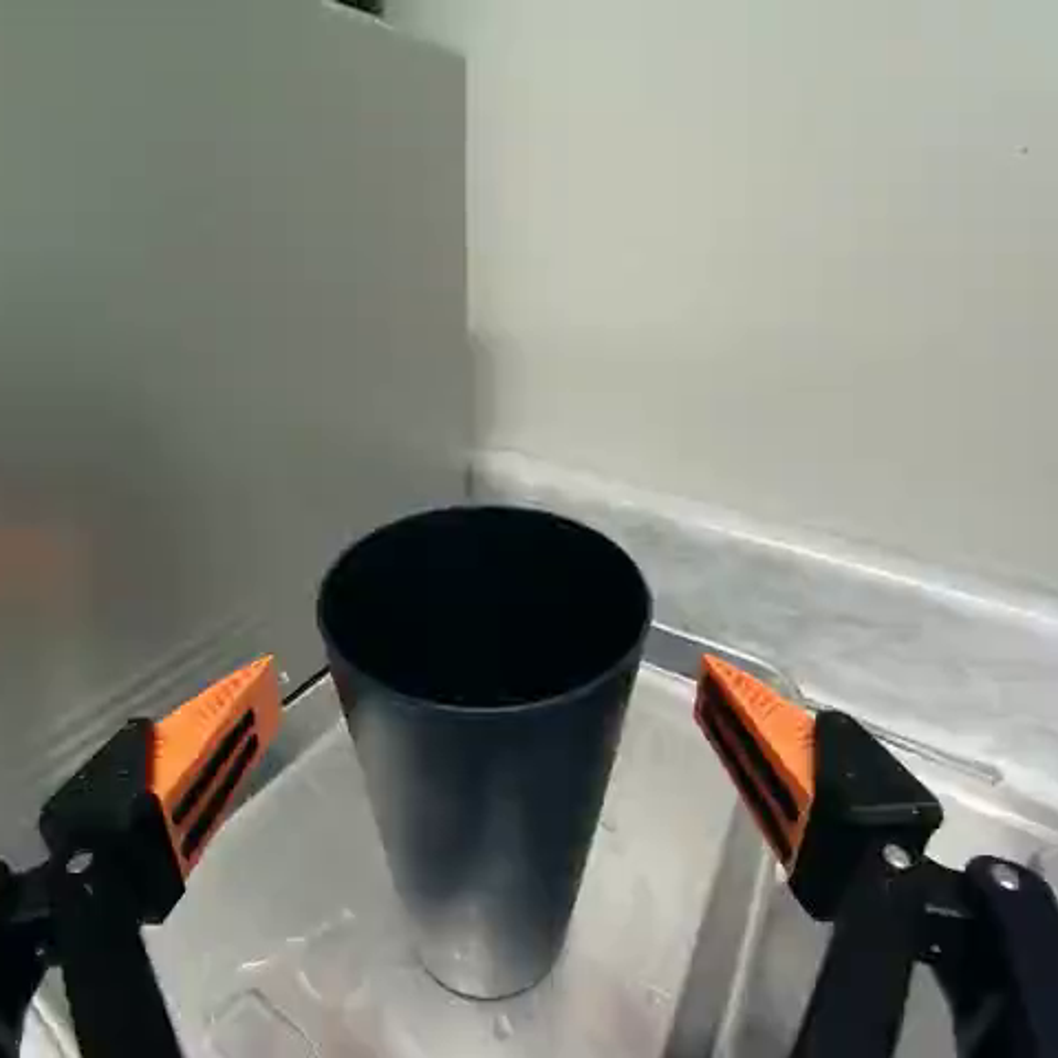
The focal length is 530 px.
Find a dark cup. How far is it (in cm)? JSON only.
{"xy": [479, 627], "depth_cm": 19.4}
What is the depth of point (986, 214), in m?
0.229
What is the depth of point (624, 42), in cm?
27.2
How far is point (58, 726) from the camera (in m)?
0.189
